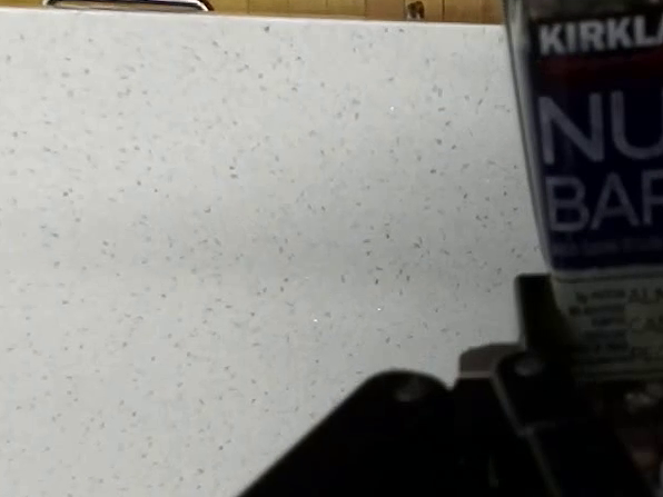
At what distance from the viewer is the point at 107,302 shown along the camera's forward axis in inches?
17.96

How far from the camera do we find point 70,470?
49.4cm

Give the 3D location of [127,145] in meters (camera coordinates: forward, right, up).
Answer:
(0.427, -0.098, 0.051)

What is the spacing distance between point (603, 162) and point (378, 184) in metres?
0.276

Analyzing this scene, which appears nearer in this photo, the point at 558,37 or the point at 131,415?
the point at 558,37

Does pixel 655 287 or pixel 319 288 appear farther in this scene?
pixel 319 288

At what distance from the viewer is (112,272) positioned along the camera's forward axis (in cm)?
45.0

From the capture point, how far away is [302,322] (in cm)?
44.1

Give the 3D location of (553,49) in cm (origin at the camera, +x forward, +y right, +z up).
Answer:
(13.0, 3.6, 3.3)

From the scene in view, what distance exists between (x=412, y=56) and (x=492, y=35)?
0.039 m

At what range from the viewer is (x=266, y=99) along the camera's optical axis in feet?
1.334

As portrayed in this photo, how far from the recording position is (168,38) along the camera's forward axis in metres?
0.405

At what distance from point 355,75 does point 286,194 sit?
0.070 meters

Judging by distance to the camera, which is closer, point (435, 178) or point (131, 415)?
point (435, 178)

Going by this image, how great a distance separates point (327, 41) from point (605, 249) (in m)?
0.274

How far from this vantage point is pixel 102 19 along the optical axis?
40.7cm

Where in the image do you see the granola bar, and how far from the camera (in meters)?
(621, 147), 0.133 meters

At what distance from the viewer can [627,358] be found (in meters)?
0.147
